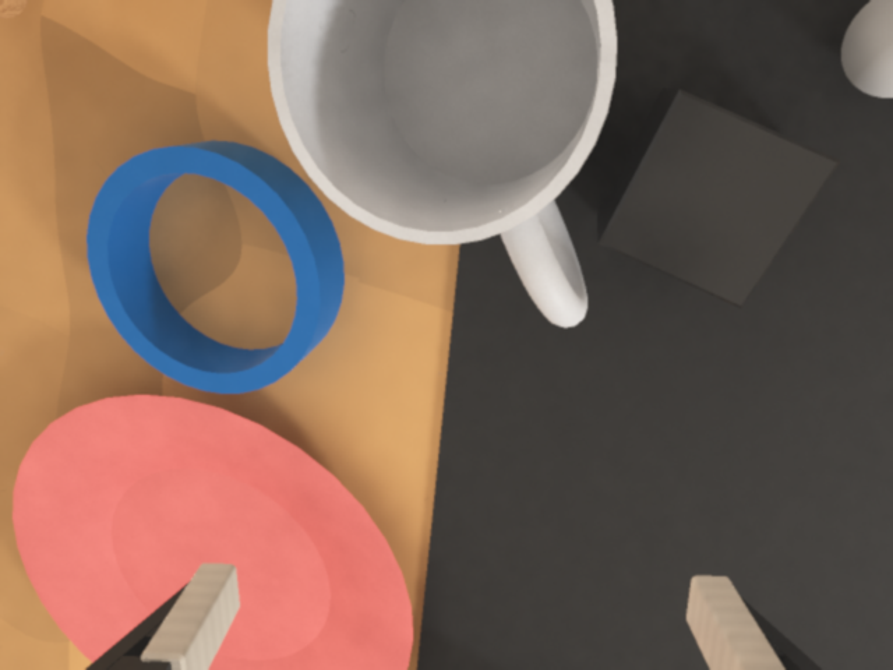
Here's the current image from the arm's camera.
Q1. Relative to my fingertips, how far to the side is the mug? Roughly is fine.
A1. 5 mm to the left

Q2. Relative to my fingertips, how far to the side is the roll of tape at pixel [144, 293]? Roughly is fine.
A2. 130 mm to the left

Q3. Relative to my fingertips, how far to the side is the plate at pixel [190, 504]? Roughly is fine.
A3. 131 mm to the left

